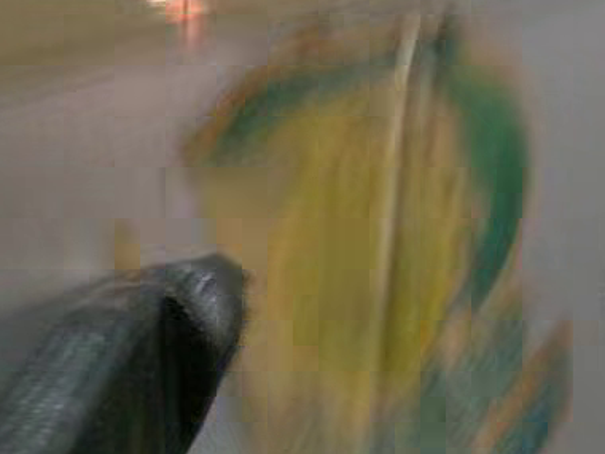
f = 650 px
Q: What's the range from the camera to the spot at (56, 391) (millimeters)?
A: 65 millimeters
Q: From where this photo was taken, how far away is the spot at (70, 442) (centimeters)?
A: 6.1 centimeters
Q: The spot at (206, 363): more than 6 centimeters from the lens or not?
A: yes
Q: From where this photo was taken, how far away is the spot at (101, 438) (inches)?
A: 2.6 inches
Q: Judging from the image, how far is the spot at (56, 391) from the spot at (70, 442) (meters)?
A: 0.006 meters
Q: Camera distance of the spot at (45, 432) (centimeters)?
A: 6.2 centimeters
